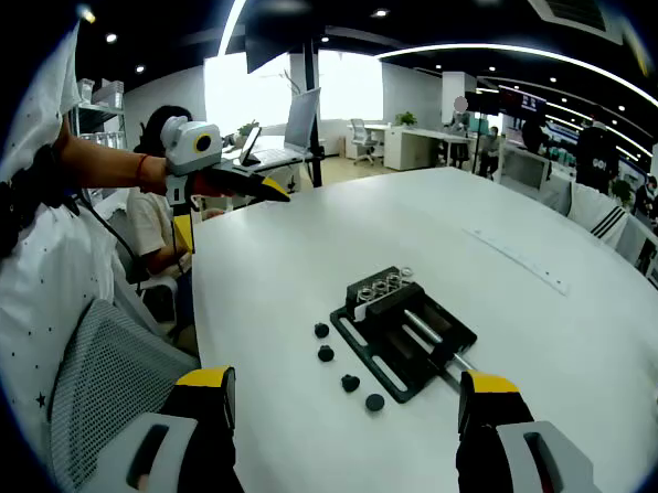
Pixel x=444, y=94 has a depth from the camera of 4.460 meters.
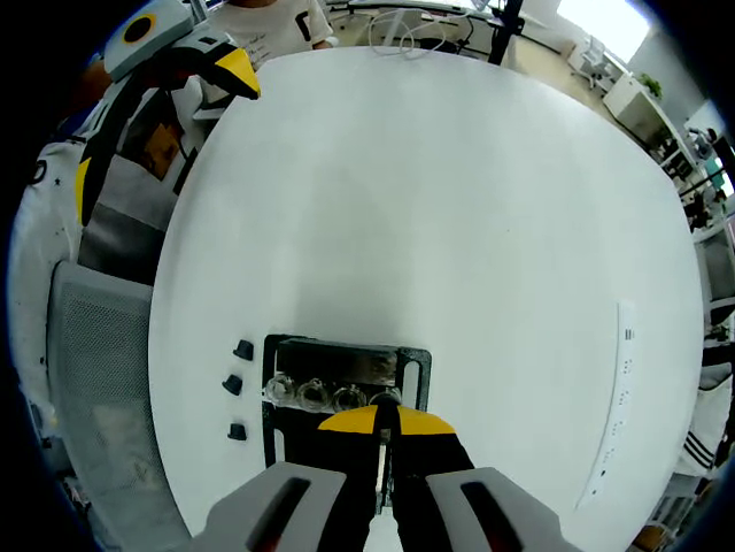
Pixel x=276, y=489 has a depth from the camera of 0.044 meters.
